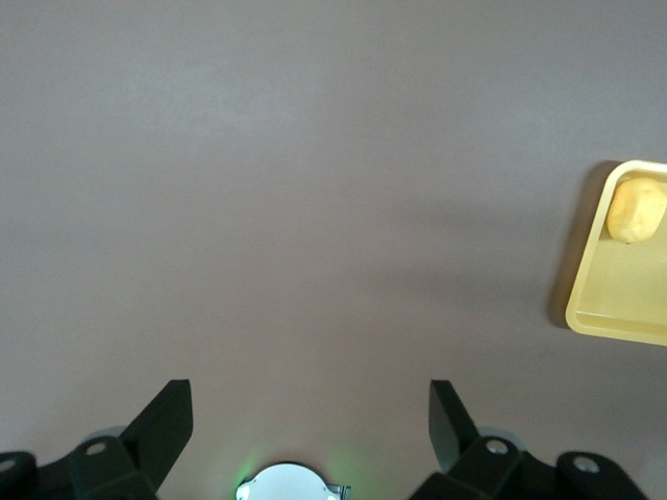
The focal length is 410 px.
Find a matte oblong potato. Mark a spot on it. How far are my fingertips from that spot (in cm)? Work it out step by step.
Where the fingertips would meet: pixel (311, 407), depth ≈ 16.4 cm
Matte oblong potato: pixel (638, 207), depth ≈ 55.0 cm
Ahead = object depth - fingertip depth = 55.0 - 16.4 = 38.6 cm
Right of the fingertips ≈ 42.5 cm
Down from the fingertips ≈ -12.6 cm
Distance = √(ahead² + right² + down²) = √(38.6² + 42.5² + (-12.6)²) = 58.8 cm
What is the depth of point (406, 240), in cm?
61.0
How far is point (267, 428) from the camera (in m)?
0.700
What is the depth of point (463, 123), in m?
0.567
